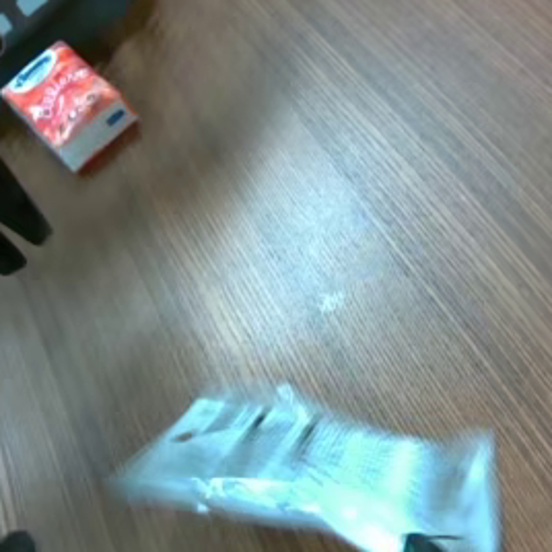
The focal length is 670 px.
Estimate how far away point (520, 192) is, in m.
0.317
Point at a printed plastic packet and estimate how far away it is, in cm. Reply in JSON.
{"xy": [318, 474], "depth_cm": 28.8}
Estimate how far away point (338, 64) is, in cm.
37.9
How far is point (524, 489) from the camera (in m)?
0.267
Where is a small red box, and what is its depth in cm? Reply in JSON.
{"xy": [64, 104], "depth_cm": 39.1}
